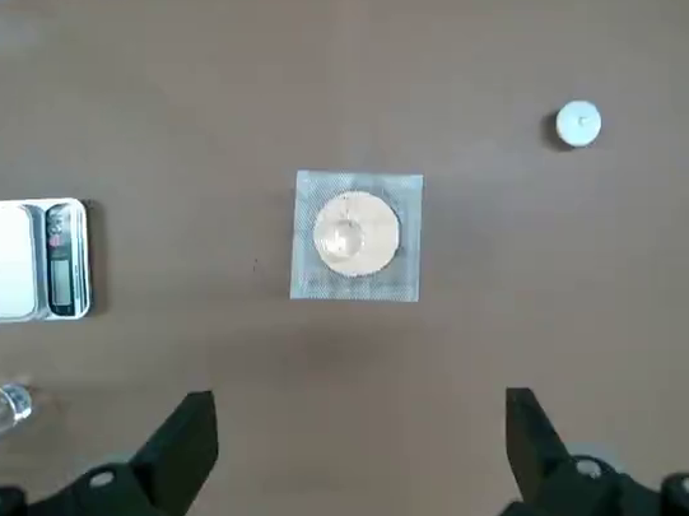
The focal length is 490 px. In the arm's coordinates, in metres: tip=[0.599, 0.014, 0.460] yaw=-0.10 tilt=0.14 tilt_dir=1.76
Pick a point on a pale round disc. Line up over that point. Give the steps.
Pale round disc: at (355, 224)
Going straight down, the gripper lands at: (398, 280)
Offset right in the picture ≈ -0.041 m
Offset up in the picture ≈ 0.054 m
Picture right, in the arm's axes = (cos(yaw), sin(yaw)) = (cos(-0.10), sin(-0.10)) = (0.995, -0.100)
Picture up, in the arm's axes = (-sin(yaw), cos(yaw)) = (0.100, 0.995)
Move = offset right × picture right + offset up × picture up = -0.041 × (0.995, -0.100) + 0.054 × (0.100, 0.995) = (-0.035, 0.058) m
Goal = tip + move = (0.599, 0.014) + (-0.035, 0.058) = (0.564, 0.072) m
Distance to move = √((-0.035)² + 0.058²) = 0.068 m
Lined up already (within 0.02 m)? 0.068 ≥ 0.02, so no
